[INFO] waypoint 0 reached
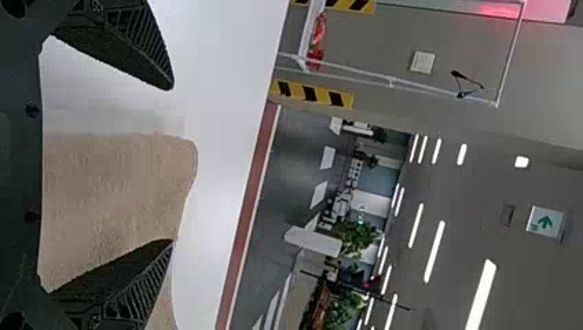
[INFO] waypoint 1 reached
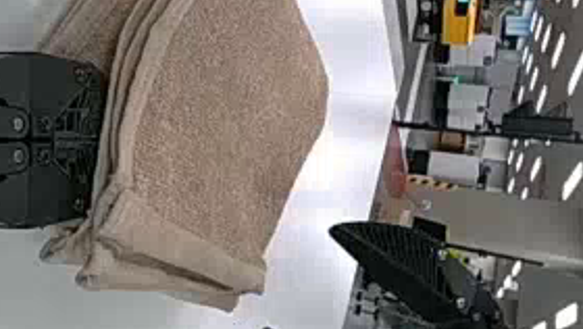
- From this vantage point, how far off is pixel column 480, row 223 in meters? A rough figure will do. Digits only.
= 5.5
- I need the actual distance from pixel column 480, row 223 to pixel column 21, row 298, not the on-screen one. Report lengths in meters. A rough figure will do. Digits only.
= 5.8
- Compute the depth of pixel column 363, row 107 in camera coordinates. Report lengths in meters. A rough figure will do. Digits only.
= 0.7
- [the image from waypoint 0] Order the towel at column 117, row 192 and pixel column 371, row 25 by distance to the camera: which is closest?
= towel at column 117, row 192
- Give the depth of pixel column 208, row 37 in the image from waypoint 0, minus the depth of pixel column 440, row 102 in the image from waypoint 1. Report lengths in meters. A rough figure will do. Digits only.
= -7.0
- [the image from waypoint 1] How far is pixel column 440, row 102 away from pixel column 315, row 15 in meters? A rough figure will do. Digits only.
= 7.3
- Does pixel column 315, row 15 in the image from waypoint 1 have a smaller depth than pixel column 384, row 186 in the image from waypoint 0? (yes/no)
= Yes
